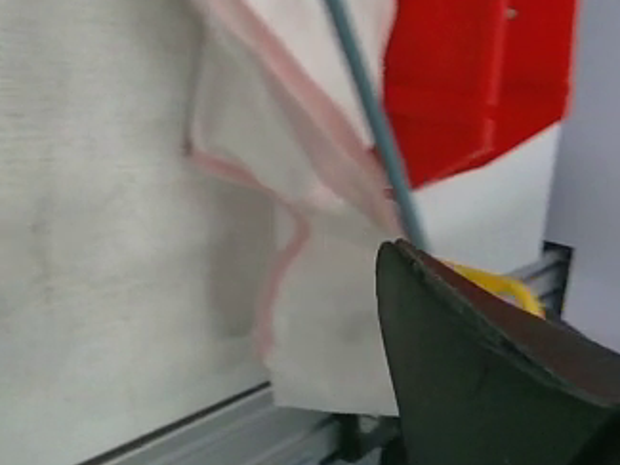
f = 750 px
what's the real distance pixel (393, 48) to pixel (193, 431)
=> Roughly 8.9 inches.
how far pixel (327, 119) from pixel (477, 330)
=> They're about 6.3 inches apart.
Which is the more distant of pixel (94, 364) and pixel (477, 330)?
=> Looks like pixel (94, 364).
